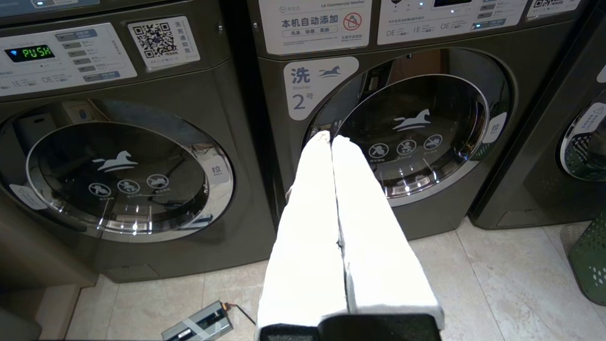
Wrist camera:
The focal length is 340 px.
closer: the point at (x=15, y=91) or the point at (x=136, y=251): point at (x=15, y=91)
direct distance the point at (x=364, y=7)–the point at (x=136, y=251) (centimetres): 98.8
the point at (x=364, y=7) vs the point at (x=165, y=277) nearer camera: point at (x=364, y=7)
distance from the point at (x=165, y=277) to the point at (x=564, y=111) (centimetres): 136.7
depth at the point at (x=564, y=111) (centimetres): 85.0
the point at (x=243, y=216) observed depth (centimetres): 105.5
